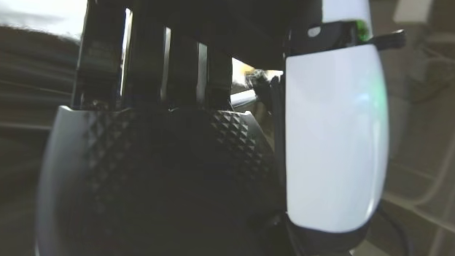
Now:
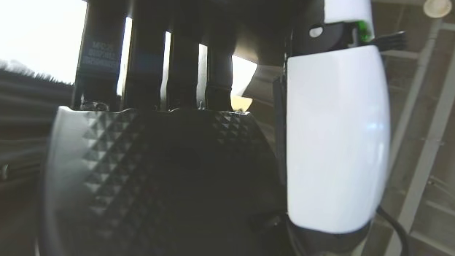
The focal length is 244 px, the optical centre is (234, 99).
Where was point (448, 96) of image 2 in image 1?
out of view
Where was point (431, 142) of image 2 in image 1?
out of view
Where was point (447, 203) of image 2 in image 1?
out of view
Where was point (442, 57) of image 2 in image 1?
out of view
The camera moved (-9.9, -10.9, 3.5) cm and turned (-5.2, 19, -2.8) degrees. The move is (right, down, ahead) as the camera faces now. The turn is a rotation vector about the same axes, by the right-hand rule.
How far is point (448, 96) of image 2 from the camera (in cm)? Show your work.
In image 1: out of view, so can't triangulate
Depth: about 188.0 cm
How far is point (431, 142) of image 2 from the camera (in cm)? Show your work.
In image 1: out of view, so can't triangulate
Depth: about 190.7 cm
